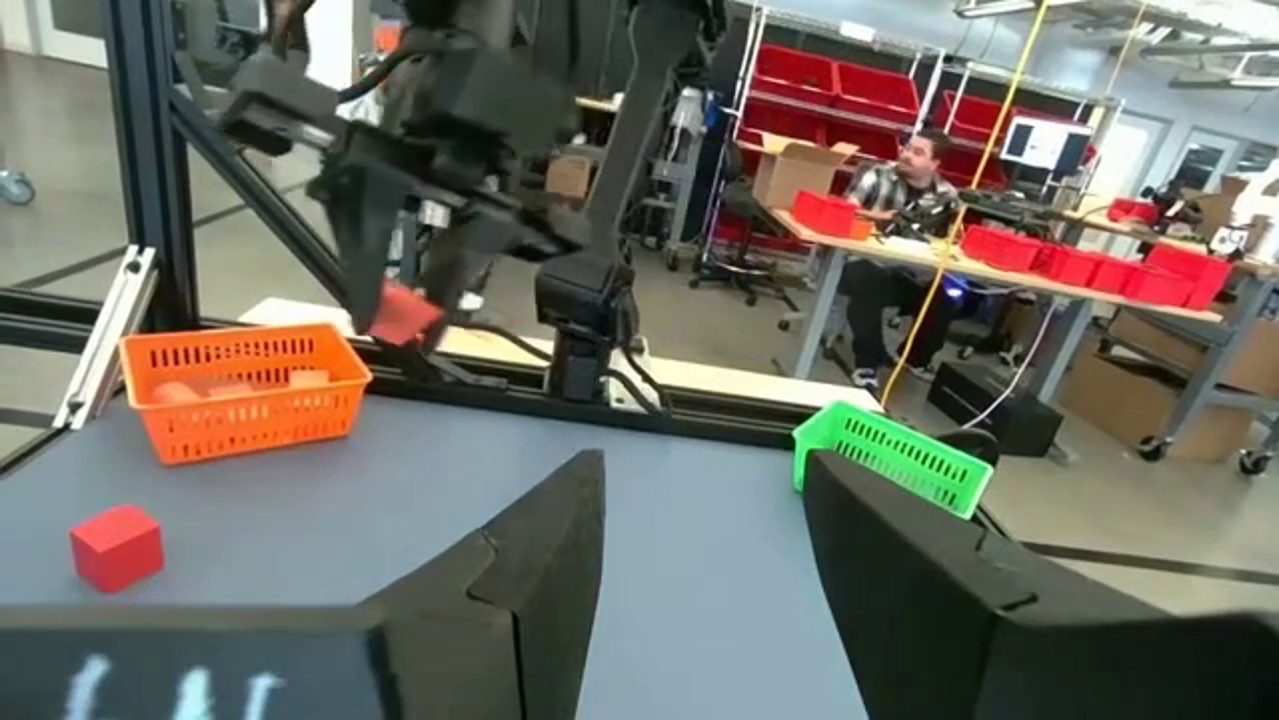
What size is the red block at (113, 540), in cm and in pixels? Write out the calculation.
Actual span: about 4.2 cm
Edges: (100, 514), (135, 583)
Span in the image = sqrt((135 - 100)^2 + (583 - 514)^2) = 77 px
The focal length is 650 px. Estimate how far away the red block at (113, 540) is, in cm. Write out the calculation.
Distance from the camera = focal length * actual span / span in the image = 650 * 4.2 / 77 = 35.5 cm
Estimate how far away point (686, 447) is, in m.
0.601
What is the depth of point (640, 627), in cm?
39.5
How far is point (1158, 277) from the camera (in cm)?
231.0
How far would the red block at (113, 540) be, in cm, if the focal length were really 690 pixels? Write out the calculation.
Distance from the camera = focal length * actual span / span in the image = 690 * 4.2 / 77 = 37.6 cm
